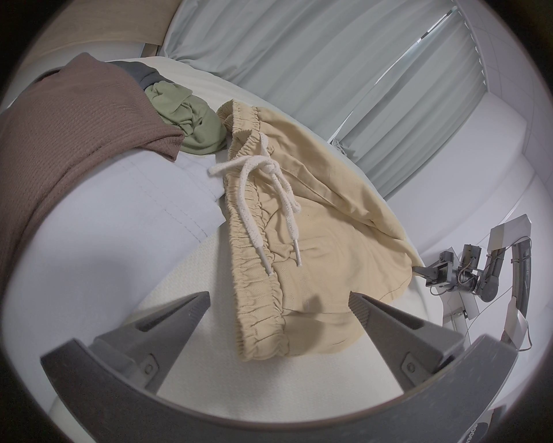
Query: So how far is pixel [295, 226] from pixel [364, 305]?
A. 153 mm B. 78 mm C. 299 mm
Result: B
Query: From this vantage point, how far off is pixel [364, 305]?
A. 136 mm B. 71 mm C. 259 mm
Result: B
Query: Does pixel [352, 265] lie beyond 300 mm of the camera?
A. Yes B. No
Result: B
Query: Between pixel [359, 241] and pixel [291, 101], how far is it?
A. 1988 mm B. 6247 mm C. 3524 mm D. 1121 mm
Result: D
